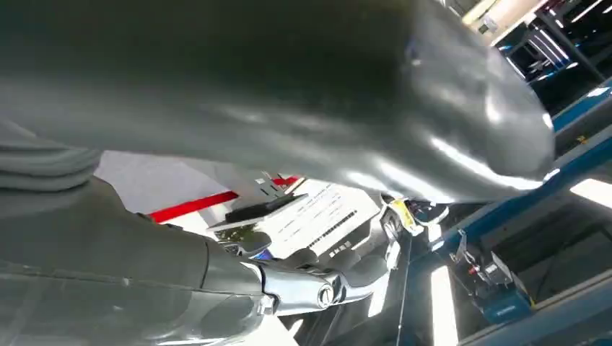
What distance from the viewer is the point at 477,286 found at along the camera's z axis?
1872 millimetres

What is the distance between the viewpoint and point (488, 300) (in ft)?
5.968

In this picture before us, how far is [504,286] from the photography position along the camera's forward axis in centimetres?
178.7
